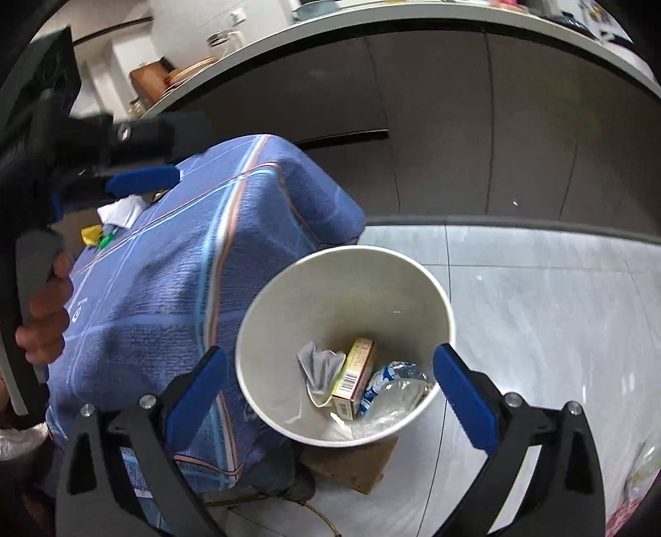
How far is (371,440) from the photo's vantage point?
0.485 ft

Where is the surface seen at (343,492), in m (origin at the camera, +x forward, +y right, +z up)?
(0.440, 0.029, -0.519)

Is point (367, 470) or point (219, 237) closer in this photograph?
point (219, 237)

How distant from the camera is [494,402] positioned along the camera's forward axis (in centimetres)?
6.3

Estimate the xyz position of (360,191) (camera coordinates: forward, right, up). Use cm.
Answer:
(89.1, 10.8, 30.2)

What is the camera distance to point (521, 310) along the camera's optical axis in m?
0.60

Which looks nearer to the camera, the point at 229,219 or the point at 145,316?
the point at 145,316

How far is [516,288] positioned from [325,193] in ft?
2.27

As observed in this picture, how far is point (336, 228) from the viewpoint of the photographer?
0.36 metres

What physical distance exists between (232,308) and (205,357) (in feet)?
0.40

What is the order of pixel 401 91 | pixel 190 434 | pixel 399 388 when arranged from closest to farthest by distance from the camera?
pixel 190 434 < pixel 399 388 < pixel 401 91

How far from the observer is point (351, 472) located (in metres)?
0.31

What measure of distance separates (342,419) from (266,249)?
0.917 feet

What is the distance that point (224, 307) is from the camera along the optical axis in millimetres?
201

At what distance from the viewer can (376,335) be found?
36.2cm

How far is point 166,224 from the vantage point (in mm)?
237

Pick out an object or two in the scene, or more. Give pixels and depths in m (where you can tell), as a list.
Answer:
- yellow carton [354,377]: 0.321 m
- blue striped cloth [174,269]: 0.168 m
- crumpled grey wrapper [318,366]: 0.359 m
- white tissue [121,211]: 0.296 m
- beige round trash bin [256,331]: 0.251 m
- yellow scrap [91,234]

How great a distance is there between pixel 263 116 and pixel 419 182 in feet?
1.90
